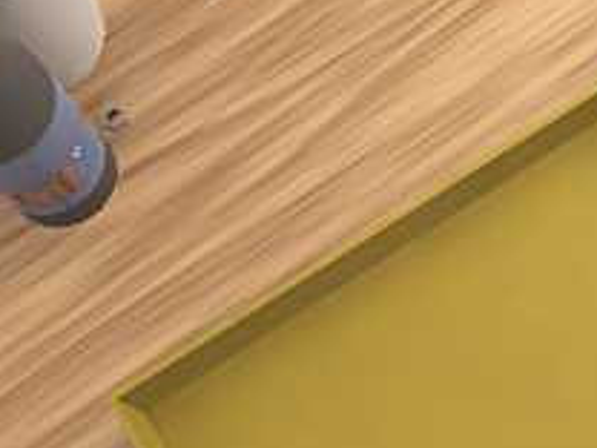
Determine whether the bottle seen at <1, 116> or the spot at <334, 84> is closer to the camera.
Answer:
For the bottle seen at <1, 116> versus the spot at <334, 84>, closer to the camera is the bottle seen at <1, 116>.
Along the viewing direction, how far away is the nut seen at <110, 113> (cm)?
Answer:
From the viewpoint of this photo, the nut seen at <110, 113> is 43.3 centimeters away.
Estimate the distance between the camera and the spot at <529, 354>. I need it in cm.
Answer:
The spot at <529, 354> lies at roughly 36.4 centimeters from the camera.
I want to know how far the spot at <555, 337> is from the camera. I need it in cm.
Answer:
In camera coordinates, the spot at <555, 337> has a depth of 36.4 centimeters.
